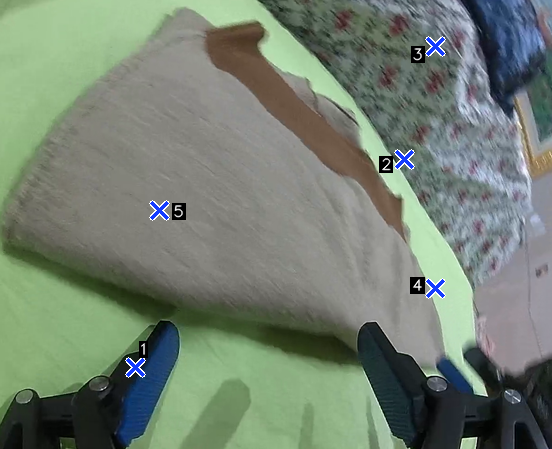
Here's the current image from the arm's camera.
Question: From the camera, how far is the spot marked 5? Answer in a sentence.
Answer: The spot marked 5 sits about 10.6 centimetres away.

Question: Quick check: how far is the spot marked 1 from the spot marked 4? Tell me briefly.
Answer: Around 56.0 centimetres, point to point.

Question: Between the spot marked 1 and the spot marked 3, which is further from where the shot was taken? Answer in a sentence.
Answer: I think the spot marked 3.

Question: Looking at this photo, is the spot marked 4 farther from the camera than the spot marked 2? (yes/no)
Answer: no

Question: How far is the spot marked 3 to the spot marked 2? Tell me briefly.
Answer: Roughly 26.8 centimetres.

